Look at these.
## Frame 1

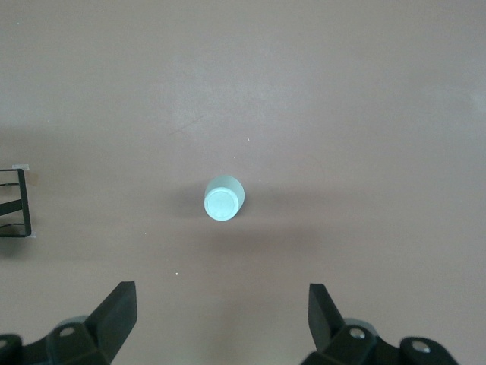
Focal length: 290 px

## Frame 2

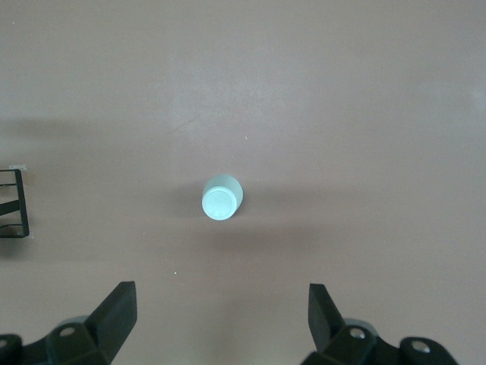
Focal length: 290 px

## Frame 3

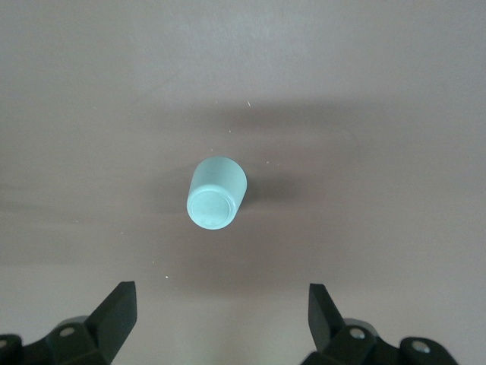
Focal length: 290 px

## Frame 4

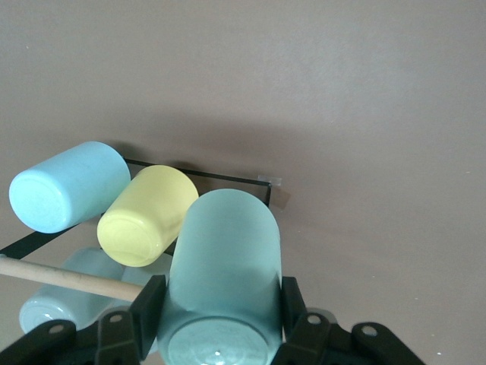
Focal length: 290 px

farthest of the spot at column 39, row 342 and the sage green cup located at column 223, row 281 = the sage green cup located at column 223, row 281
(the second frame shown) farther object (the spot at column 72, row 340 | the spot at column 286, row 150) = the spot at column 286, row 150
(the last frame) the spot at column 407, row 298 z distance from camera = 16 inches
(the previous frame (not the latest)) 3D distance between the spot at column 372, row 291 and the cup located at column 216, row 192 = 12 inches
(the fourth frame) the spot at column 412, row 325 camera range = 16 inches
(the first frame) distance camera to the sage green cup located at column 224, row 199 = 19 inches
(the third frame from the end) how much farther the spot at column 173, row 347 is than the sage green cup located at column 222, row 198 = 5 inches
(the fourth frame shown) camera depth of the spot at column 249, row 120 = 14 inches
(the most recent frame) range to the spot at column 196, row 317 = 5 inches
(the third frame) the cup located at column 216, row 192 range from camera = 13 inches
